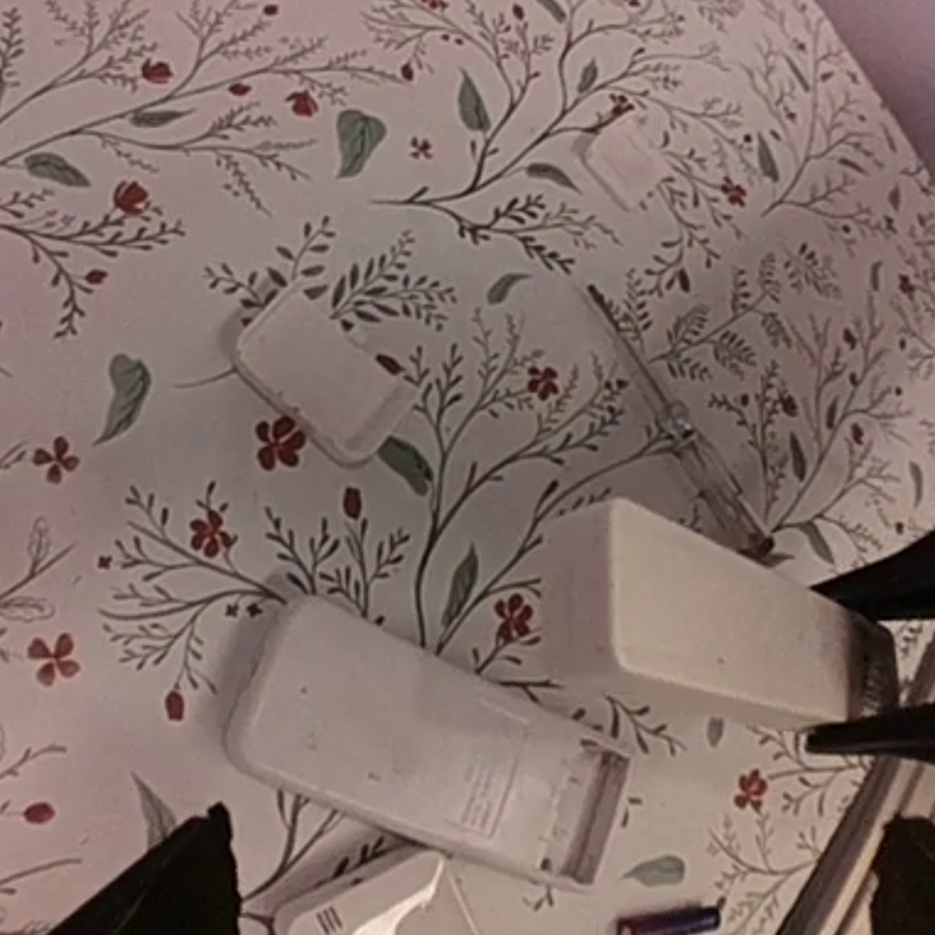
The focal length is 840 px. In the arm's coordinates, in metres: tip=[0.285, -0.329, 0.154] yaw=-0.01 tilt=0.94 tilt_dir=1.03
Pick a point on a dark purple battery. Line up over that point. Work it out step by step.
Dark purple battery: at (693, 921)
Spot straight below the gripper: (261, 780)
Offset right in the picture ≈ 0.162 m
Offset up in the picture ≈ -0.060 m
Picture right, in the arm's axes = (cos(yaw), sin(yaw)) = (cos(-0.01), sin(-0.01)) = (1.000, -0.010)
Picture up, in the arm's axes = (-sin(yaw), cos(yaw)) = (0.010, 1.000)
Move = offset right × picture right + offset up × picture up = 0.162 × (1.000, -0.010) + (-0.060) × (0.010, 1.000) = (0.161, -0.062) m
Target = tip + move = (0.285, -0.329) + (0.161, -0.062) = (0.446, -0.391) m
Distance to move = √(0.161² + (-0.062)²) = 0.173 m
Lined up to begin with (within 0.02 m)? 0.173 ≥ 0.02, so no
